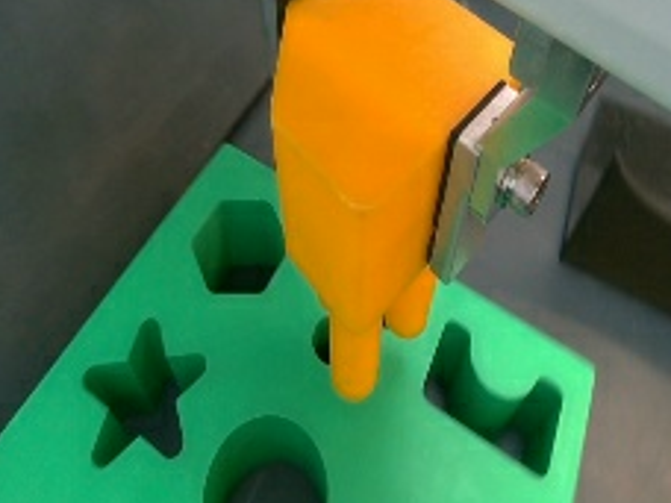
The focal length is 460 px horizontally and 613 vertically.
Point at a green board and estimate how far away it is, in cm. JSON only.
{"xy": [457, 475], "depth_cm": 20.3}
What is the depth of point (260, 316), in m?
0.233
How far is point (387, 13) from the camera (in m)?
0.134
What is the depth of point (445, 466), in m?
0.204
